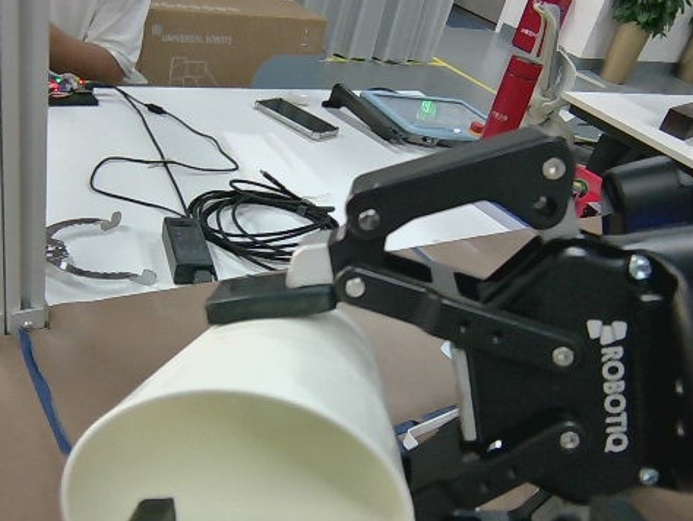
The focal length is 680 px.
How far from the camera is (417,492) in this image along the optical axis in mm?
206

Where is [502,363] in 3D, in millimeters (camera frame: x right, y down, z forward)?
(45, 30, 195)

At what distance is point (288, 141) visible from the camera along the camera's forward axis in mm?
1227

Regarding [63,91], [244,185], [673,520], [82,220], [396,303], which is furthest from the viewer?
[63,91]

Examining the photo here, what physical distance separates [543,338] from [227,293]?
9.2 cm

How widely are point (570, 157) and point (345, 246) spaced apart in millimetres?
66

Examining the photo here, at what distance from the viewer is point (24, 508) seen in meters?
0.43

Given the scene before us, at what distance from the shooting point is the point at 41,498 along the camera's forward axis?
442 mm

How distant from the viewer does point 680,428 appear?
182 mm

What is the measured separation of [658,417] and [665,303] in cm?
3.5

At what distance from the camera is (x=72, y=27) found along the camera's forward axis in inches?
55.95

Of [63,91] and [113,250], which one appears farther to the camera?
[63,91]

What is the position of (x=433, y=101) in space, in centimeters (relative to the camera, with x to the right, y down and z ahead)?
(19.8, -36.2, 155.3)

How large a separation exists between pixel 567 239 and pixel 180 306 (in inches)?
19.98

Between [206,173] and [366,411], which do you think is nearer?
[366,411]

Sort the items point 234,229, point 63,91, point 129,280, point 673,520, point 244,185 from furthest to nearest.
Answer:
point 63,91, point 244,185, point 234,229, point 129,280, point 673,520

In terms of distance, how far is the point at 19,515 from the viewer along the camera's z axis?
0.43 m

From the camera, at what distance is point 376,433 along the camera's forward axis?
15.2cm

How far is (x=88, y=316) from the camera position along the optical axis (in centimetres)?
59.5

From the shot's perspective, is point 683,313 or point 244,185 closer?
point 683,313

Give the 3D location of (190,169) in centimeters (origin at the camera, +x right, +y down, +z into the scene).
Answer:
(-24.1, -14.1, 104.7)

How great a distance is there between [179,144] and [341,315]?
95.7cm

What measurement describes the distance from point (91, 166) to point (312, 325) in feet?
2.87
